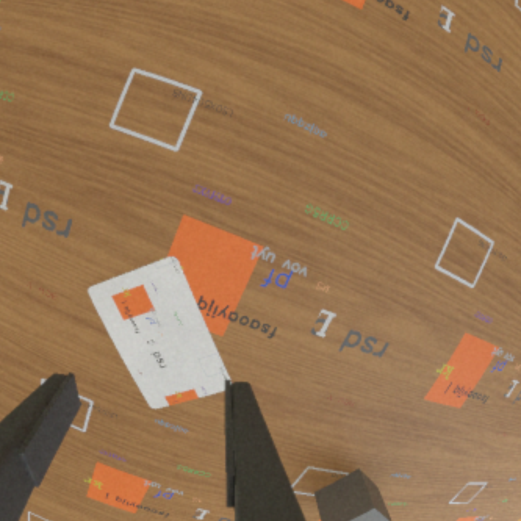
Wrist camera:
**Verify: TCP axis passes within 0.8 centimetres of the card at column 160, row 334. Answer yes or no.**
no

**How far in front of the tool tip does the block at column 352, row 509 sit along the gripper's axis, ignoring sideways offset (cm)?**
The approach-axis offset between the TCP and the block at column 352, row 509 is 4.6 centimetres.

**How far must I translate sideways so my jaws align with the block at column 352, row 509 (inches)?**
In the left-right direction, the block at column 352, row 509 is displaced from the claw by 4.6 inches to the right.

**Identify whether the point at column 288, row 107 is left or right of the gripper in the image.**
To line up with the point at column 288, row 107, the gripper must shift right.

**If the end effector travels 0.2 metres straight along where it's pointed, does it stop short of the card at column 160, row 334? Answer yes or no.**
no

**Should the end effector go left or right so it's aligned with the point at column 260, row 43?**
From the hand's current position, the point at column 260, row 43 is to the right.

